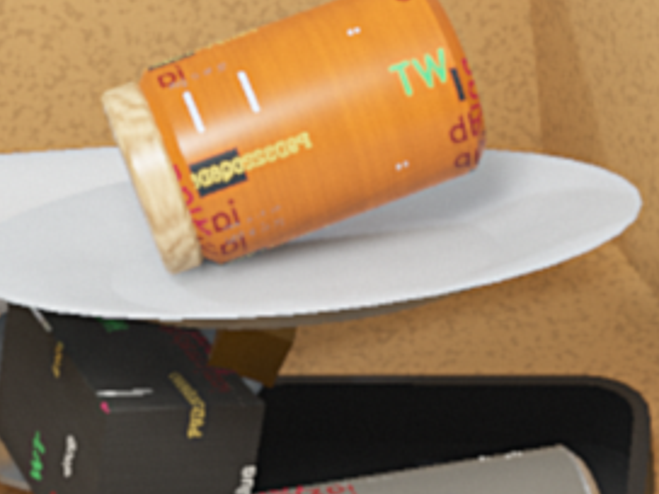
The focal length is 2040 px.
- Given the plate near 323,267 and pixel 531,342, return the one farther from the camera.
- Pixel 531,342
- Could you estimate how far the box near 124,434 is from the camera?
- 75.3 cm
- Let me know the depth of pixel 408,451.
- 92.4 cm
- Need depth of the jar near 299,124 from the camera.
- 75.1 cm
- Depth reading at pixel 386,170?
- 76.5 cm
